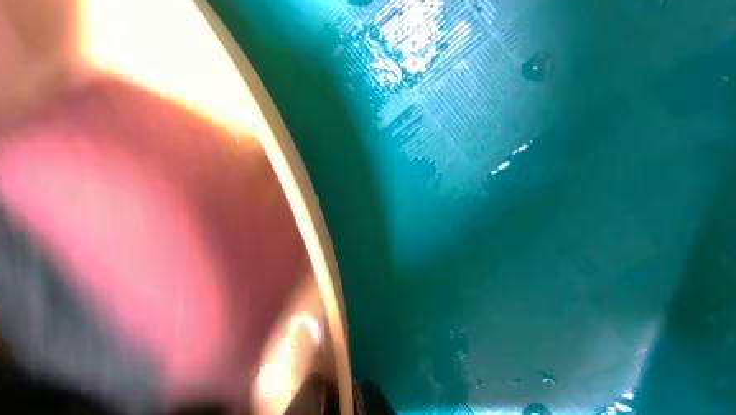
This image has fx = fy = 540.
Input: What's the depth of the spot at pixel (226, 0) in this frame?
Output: About 81 millimeters.
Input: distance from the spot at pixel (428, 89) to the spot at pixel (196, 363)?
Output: I get 63 millimeters.
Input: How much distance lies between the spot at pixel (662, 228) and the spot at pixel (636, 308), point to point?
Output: roughly 14 millimeters
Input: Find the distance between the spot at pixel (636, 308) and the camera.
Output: 84 millimeters from the camera.
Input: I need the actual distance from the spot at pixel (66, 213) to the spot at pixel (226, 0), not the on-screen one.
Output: 46 millimeters or so.
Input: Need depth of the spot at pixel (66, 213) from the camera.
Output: It's roughly 91 millimeters from the lens.
